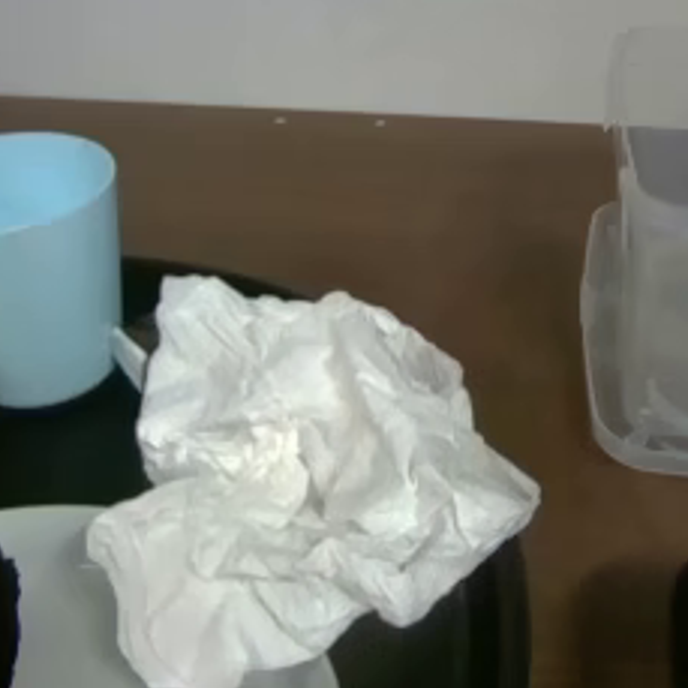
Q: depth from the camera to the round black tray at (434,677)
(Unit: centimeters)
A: The round black tray at (434,677) lies at roughly 26.5 centimeters from the camera.
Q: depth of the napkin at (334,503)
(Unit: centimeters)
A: The napkin at (334,503) lies at roughly 27.0 centimeters from the camera.
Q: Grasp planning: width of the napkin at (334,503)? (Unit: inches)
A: The true width of the napkin at (334,503) is 4.5 inches.
